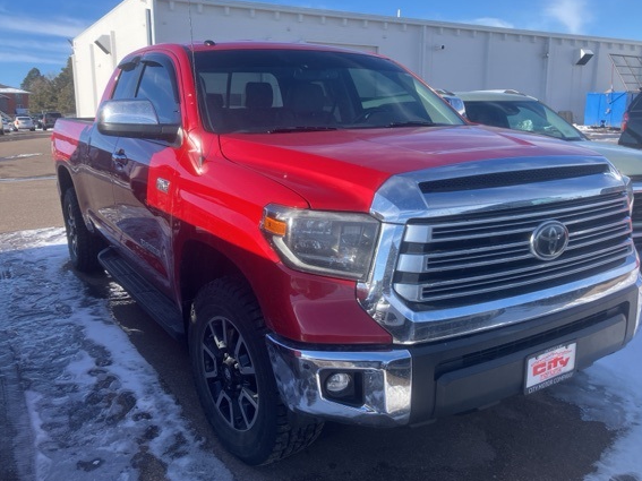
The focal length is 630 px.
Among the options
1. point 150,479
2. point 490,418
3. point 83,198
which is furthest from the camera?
point 83,198

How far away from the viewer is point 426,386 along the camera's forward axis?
2.29m

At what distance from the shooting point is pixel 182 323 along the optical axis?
11.2 ft

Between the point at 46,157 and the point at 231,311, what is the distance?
2087cm

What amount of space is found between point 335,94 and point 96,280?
10.7ft

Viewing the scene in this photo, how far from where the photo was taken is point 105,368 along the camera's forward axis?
13.0 feet

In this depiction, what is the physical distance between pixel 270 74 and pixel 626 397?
279cm

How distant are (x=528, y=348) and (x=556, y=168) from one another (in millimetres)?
769

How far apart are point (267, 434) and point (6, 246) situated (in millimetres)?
5844

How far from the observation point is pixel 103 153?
4.57 metres

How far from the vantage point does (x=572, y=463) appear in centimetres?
295

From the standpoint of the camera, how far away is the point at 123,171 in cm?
403

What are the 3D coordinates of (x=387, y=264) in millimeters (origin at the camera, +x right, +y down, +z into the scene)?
(240, 85, 2250)

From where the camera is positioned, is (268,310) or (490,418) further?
(490,418)

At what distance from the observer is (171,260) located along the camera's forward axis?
3.32 meters

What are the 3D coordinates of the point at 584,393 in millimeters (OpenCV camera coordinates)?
(1519, 880, 3597)

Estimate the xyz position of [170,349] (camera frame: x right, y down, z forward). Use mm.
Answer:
(-1036, 748, 4323)

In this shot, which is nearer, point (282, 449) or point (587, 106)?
point (282, 449)

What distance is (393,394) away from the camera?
2.28m

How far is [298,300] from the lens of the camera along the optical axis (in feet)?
7.66

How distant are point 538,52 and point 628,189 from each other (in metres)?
25.1

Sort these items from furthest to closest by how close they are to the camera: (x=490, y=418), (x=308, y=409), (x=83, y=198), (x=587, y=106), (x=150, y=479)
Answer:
(x=587, y=106) → (x=83, y=198) → (x=490, y=418) → (x=150, y=479) → (x=308, y=409)

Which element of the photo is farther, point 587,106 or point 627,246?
point 587,106
